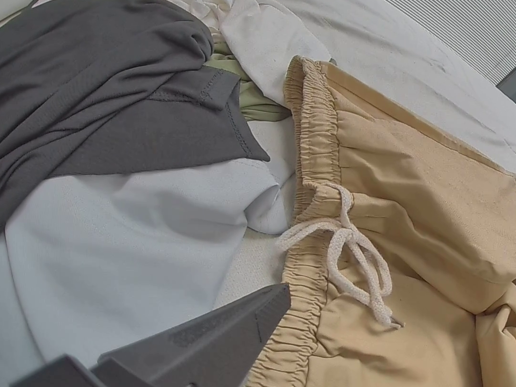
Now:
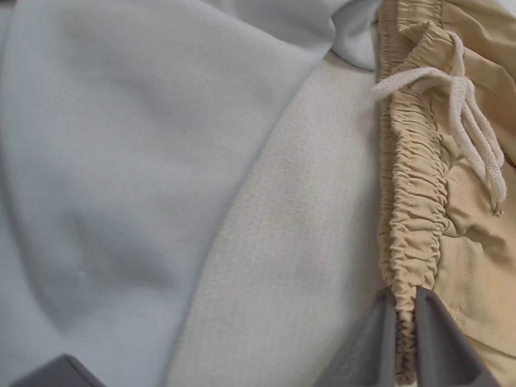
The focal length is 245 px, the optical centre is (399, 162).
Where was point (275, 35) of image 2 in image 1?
[199, 240]
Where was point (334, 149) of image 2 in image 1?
hidden
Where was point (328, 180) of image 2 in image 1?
hidden
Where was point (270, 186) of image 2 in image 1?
hidden
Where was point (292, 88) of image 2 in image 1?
[219, 279]
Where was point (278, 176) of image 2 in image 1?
hidden
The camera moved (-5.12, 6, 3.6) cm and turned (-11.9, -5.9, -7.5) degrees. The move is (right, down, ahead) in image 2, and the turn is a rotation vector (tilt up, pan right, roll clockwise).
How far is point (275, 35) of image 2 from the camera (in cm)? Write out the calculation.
In image 1: (199, 240)
Lens distortion: too large to triangulate
Depth by eye ≈ 9.3 cm
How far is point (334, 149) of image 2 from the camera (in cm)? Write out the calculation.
In image 1: hidden, so can't triangulate
Depth by eye ≈ 10.8 cm
